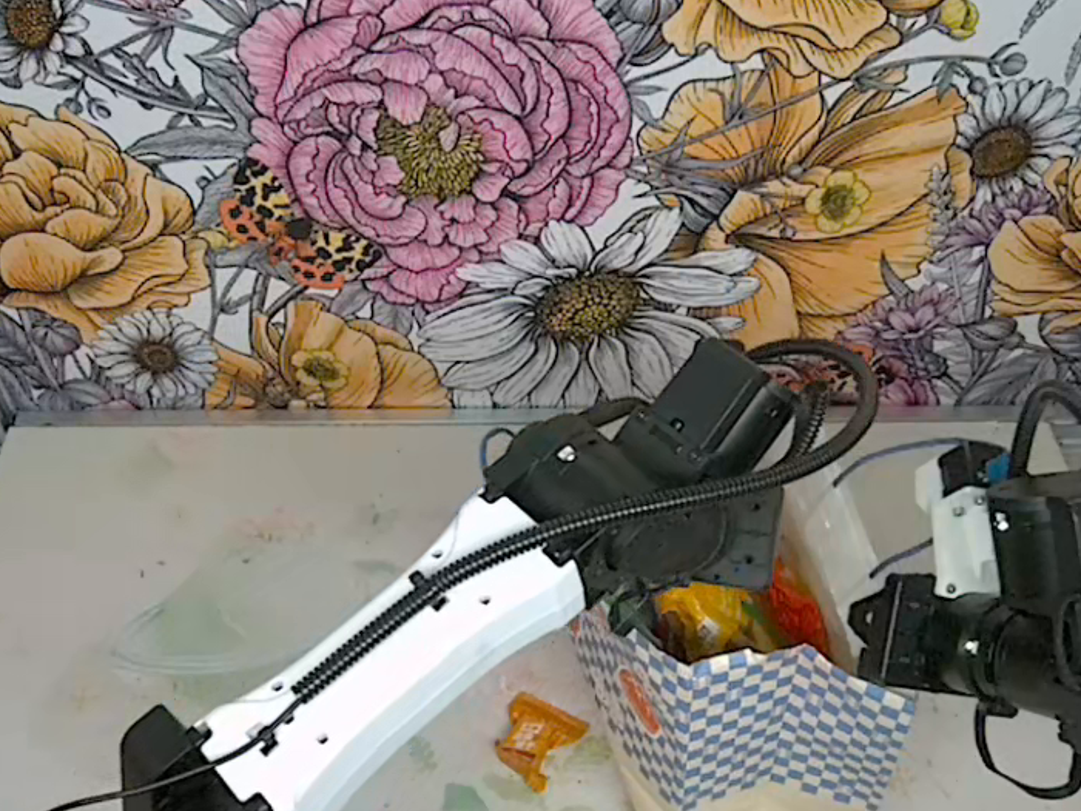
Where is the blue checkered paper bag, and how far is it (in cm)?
(761, 759), 83.1 cm
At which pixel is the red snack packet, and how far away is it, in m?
(794, 612), 0.918 m
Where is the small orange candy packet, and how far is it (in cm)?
(537, 728), 97.9 cm
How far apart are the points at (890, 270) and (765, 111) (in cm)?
22.8
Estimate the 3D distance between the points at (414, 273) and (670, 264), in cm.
24.6
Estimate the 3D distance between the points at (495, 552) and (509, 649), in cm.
5.6
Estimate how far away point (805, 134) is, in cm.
103.1
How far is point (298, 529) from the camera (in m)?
1.143
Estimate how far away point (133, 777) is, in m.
0.516
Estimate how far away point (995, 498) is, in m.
0.587
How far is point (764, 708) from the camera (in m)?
0.776
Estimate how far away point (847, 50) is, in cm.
97.1
